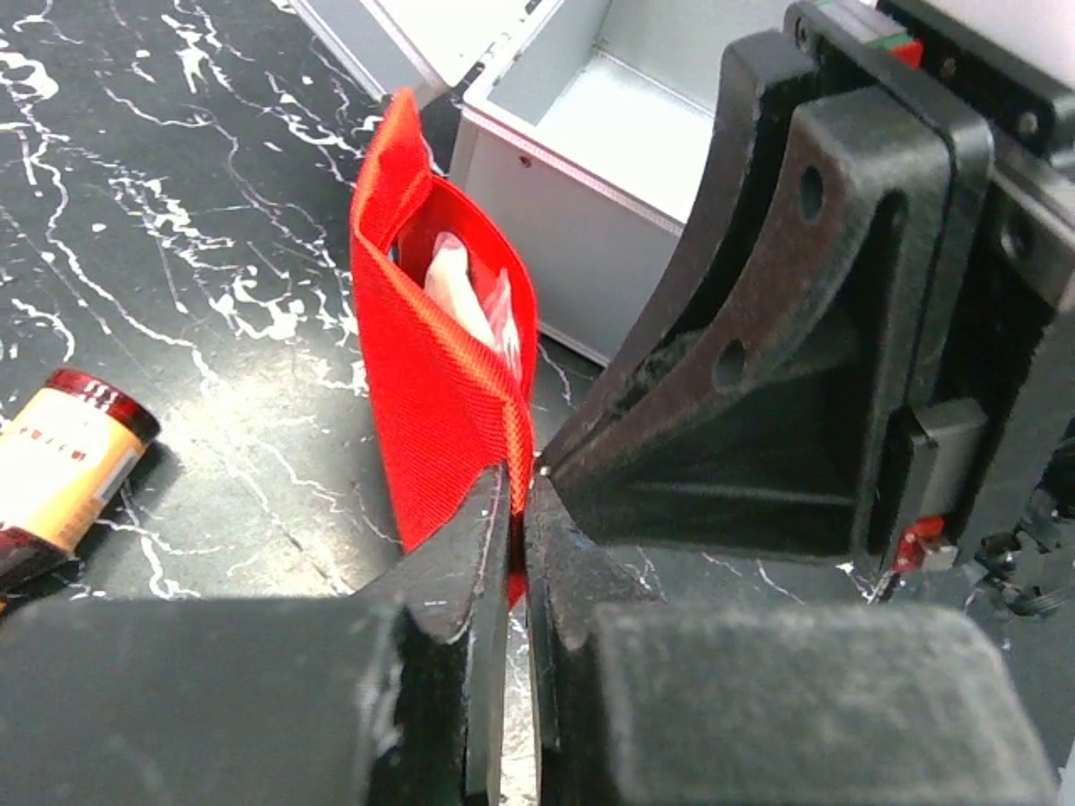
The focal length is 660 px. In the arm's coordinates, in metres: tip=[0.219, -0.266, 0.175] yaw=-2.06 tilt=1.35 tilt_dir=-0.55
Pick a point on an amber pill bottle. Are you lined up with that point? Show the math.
Amber pill bottle: pixel (79, 435)
Spot straight below the gripper: (517, 491)
Offset right in the image ≈ -0.135 m
Offset up in the image ≈ 0.048 m
Image right, in the arm's axes = (cos(yaw), sin(yaw)) = (cos(-2.06), sin(-2.06)) = (-0.470, -0.883)
Image up, in the arm's axes = (-sin(yaw), cos(yaw)) = (0.883, -0.470)
Move = offset right × image right + offset up × image up = -0.135 × (-0.470, -0.883) + 0.048 × (0.883, -0.470) = (0.106, 0.097) m
Goal = tip + move = (0.219, -0.266) + (0.106, 0.097) = (0.325, -0.169) m
Distance to move = √(0.106² + 0.097²) = 0.144 m
Lined up (within 0.02 m)? 0.144 ≥ 0.02, so no
